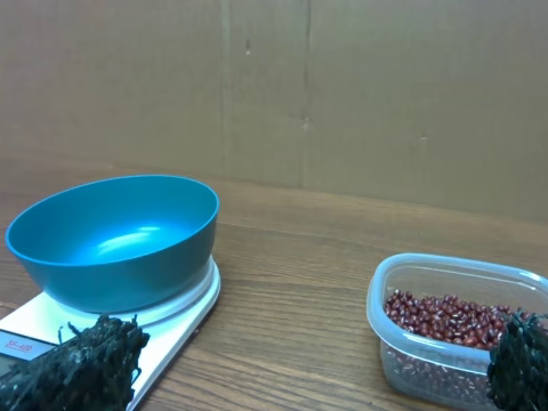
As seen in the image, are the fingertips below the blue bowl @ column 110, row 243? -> Yes.
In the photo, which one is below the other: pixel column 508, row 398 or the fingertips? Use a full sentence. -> In the photo, pixel column 508, row 398 is below the fingertips.
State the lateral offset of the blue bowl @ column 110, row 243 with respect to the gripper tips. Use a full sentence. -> Centering the tool tip on the blue bowl @ column 110, row 243 calls for a sideways translation of 22.1 cm left.
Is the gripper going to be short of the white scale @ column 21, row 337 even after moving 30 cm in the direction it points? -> No
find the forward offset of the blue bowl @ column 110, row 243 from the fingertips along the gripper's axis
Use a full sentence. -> Looking down the gripper's axis, the fingertips are behind the blue bowl @ column 110, row 243 by 25.7 cm.
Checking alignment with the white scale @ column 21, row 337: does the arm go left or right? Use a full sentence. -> Horizontally, the white scale @ column 21, row 337 is offset from the gripper to the left.
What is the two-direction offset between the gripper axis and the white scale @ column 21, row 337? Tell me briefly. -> Shift 24.3 cm left and 15.0 cm down.
